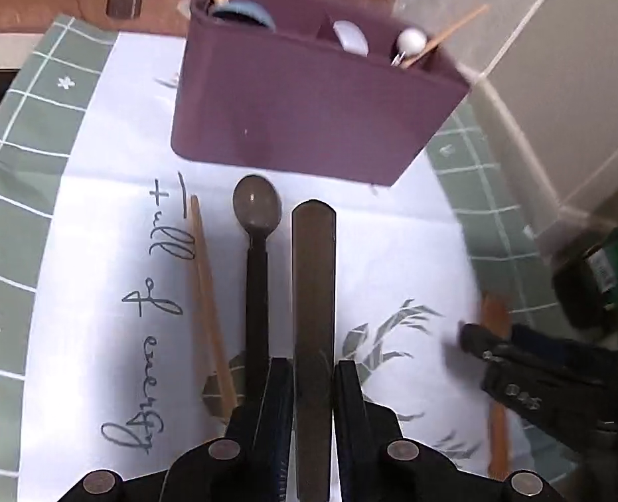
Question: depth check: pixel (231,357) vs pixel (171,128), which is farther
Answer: pixel (171,128)

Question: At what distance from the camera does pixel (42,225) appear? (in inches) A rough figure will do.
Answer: 8

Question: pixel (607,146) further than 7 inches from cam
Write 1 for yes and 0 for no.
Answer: 1

